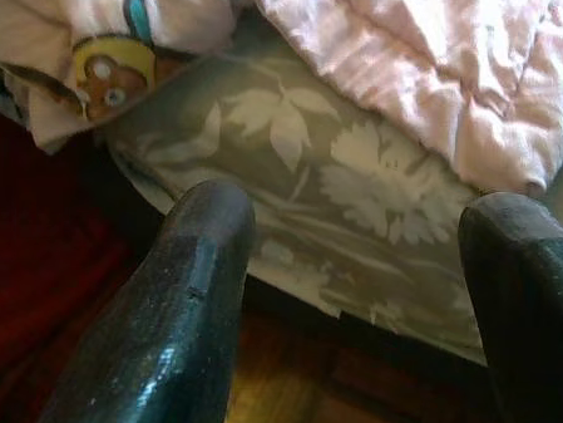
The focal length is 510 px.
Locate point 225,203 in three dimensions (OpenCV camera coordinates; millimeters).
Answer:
(-10, -1, 93)

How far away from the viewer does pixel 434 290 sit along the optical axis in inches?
16.26

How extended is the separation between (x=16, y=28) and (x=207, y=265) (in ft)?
1.192

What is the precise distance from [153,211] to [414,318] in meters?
0.306

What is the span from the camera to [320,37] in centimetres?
34.5

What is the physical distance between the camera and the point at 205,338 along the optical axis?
0.208ft

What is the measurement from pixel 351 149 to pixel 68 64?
0.677ft

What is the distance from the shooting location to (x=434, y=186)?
1.090 feet

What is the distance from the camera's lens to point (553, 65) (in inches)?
12.04

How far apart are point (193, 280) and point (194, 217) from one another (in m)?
0.019

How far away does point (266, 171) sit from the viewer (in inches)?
15.49

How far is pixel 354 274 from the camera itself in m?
0.454

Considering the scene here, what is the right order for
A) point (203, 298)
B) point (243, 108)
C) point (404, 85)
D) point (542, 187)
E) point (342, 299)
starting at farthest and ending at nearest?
point (342, 299) → point (243, 108) → point (404, 85) → point (542, 187) → point (203, 298)

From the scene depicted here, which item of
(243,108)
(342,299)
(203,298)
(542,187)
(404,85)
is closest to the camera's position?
(203,298)

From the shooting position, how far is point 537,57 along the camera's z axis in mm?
313

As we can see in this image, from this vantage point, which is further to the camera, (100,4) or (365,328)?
(365,328)

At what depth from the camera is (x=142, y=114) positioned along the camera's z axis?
1.343 feet

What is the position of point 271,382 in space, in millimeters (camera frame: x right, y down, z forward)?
(-13, 221, 670)

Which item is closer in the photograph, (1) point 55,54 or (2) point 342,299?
(1) point 55,54

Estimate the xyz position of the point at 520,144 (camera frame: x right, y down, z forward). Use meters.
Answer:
(0.143, -0.040, 0.292)

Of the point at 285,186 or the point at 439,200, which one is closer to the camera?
the point at 439,200

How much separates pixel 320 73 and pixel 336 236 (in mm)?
139
